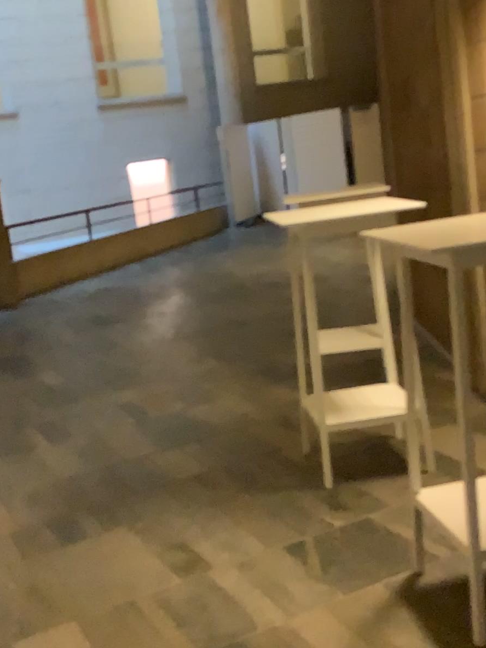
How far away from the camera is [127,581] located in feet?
10.4

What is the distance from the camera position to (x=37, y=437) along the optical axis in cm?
485

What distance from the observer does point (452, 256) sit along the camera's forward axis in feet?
7.88

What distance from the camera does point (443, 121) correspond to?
16.3ft

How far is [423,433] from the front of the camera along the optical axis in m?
2.93

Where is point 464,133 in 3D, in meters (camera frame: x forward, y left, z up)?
(4.56, -1.16, 1.00)

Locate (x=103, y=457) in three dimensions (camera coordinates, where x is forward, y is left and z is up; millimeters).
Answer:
(4436, 711, -679)

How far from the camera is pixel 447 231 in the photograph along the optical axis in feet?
8.30

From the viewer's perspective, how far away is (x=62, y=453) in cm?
456

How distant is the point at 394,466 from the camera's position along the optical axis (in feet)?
13.1

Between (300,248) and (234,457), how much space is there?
45.0 inches

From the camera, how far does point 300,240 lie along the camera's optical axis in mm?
3669

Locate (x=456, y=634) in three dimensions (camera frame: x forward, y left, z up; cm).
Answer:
(262, -62, -91)
